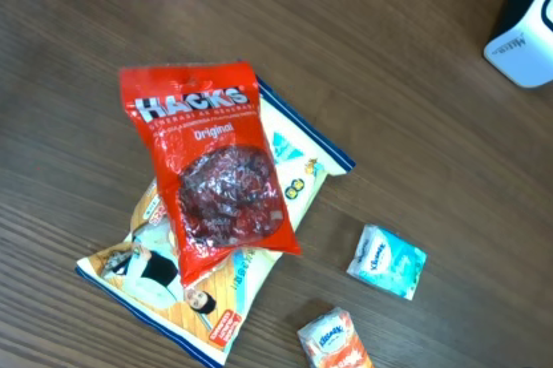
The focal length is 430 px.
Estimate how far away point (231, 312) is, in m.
0.343
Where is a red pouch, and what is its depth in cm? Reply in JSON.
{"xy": [190, 104], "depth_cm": 31.8}
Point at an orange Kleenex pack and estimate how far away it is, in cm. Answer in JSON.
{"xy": [340, 363], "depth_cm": 40.0}
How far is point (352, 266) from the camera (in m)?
0.420
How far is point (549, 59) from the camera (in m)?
0.455
